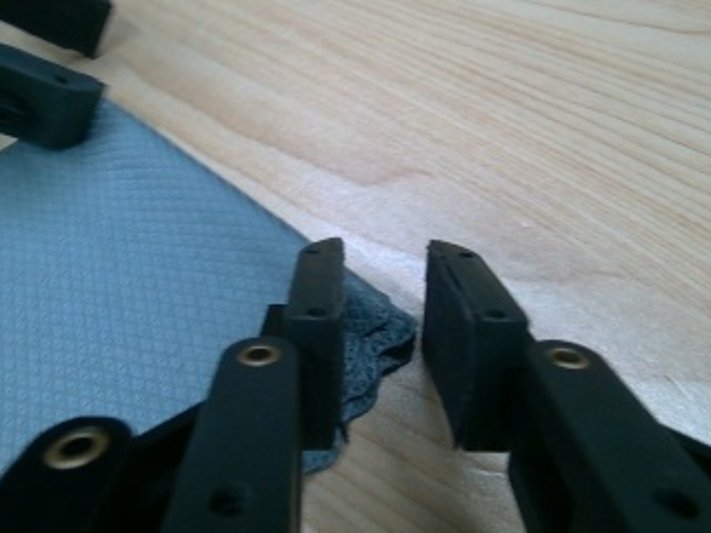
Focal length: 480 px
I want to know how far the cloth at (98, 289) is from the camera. The cloth at (98, 289) lies at roughly 0.118 m from the camera.
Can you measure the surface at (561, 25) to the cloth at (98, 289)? The real-world distance between the surface at (561, 25) and the cloth at (98, 289) is approximately 0.158 m.
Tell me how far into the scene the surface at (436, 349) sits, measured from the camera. The camera sees the surface at (436, 349) at a depth of 0.087 m.
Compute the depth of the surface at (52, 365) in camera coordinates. The estimated depth of the surface at (52, 365) from the camera is 0.112 m.
